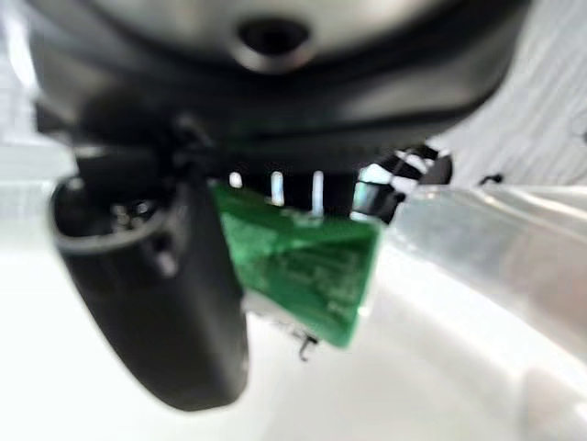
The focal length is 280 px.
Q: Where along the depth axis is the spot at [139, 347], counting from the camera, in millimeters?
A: Around 69 mm
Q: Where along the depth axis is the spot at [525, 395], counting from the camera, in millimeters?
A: Around 159 mm
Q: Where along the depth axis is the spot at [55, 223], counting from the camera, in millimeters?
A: Around 55 mm
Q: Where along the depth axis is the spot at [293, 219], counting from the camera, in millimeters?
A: Around 94 mm
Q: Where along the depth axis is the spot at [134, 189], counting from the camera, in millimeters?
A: Around 59 mm
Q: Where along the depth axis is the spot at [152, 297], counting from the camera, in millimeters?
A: Around 63 mm
